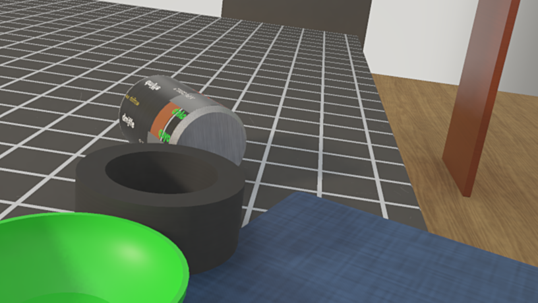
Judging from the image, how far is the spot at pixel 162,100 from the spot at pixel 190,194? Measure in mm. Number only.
152
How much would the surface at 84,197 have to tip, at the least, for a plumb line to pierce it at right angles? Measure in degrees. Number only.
90
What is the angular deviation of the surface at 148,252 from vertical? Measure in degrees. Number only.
25
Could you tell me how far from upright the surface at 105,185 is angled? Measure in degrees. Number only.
90
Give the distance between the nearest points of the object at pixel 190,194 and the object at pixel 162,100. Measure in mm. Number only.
8
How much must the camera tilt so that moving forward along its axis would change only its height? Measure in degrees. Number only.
71
